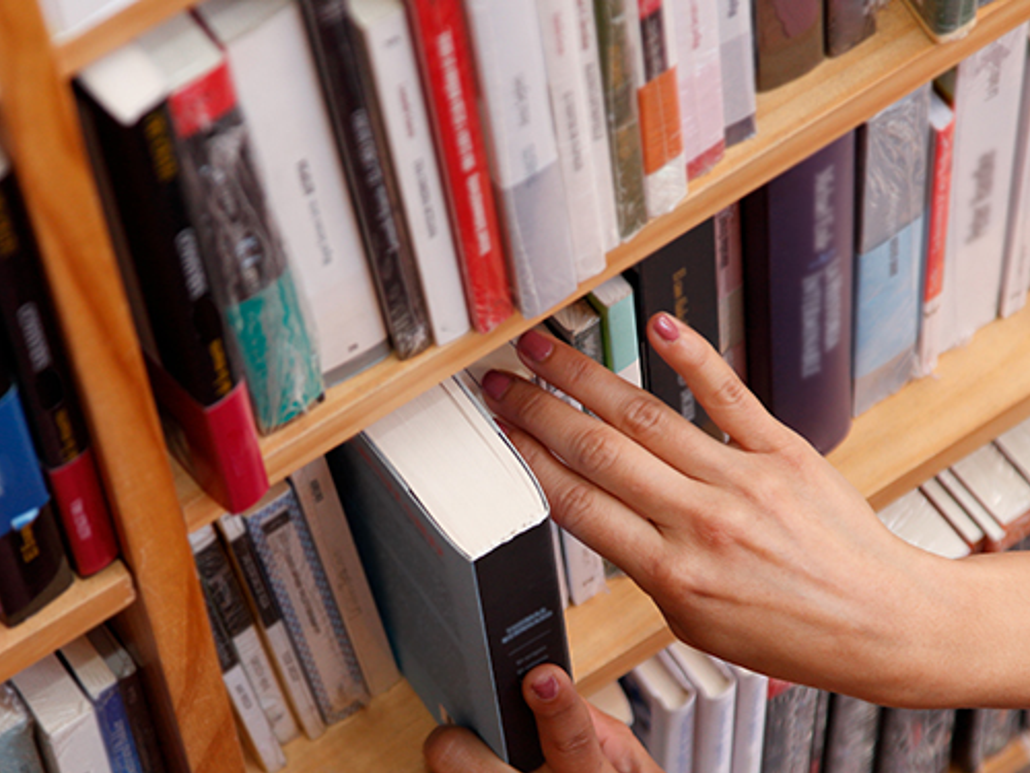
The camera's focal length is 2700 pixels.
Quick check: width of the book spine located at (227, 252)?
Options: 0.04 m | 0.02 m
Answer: 0.04 m
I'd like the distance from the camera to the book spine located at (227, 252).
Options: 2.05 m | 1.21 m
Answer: 1.21 m
